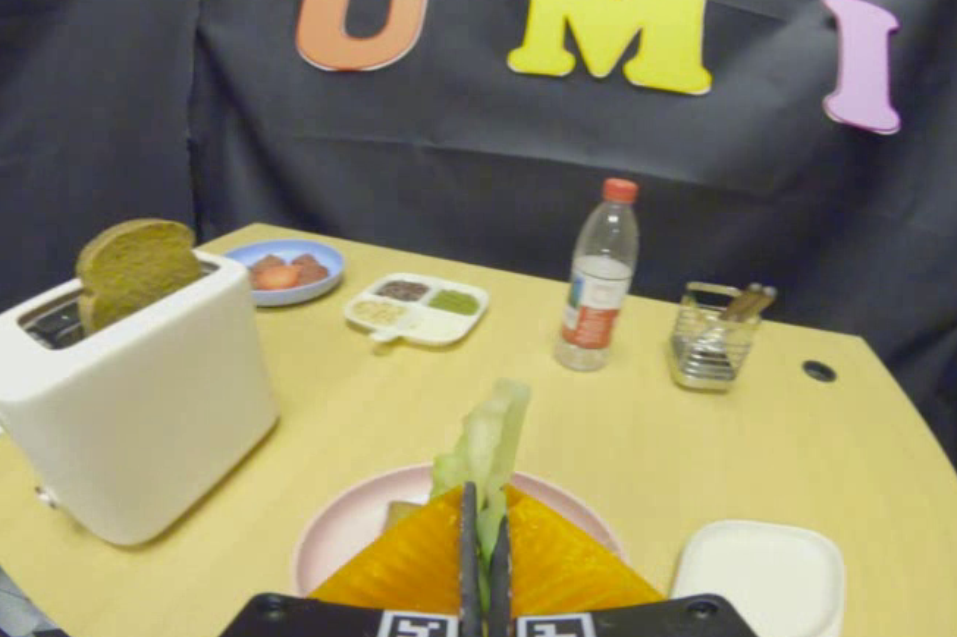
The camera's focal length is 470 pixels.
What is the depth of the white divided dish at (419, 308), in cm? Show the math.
Actual span ≈ 16.7 cm
Opposite edges: (347, 306), (483, 314)
Apparent span = √((483 - 347)² + (314 - 306)²) = 136 px
Distance = focal length × actual span / apparent span = 470 × 16.7 / 136 = 57.7 cm
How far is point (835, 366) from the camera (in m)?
0.56
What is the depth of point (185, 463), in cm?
24.3
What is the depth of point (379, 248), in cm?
78.6
